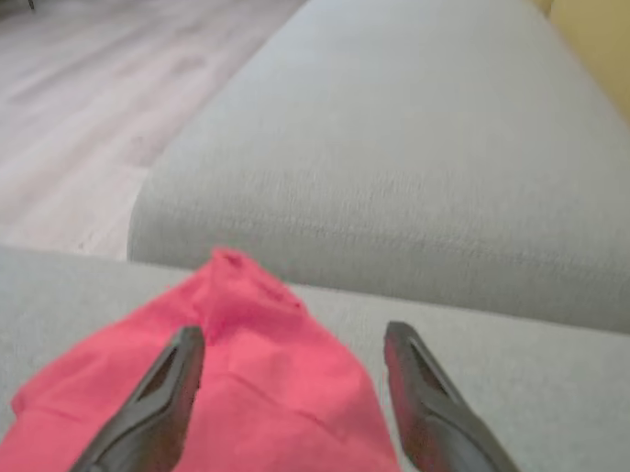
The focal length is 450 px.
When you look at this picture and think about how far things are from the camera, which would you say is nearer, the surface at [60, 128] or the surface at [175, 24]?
surface at [60, 128]
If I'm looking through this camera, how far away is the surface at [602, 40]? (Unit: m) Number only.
0.833
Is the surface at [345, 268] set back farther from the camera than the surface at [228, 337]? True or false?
true
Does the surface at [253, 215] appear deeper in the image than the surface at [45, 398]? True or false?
true
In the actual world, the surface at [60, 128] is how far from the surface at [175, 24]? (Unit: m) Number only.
1.172
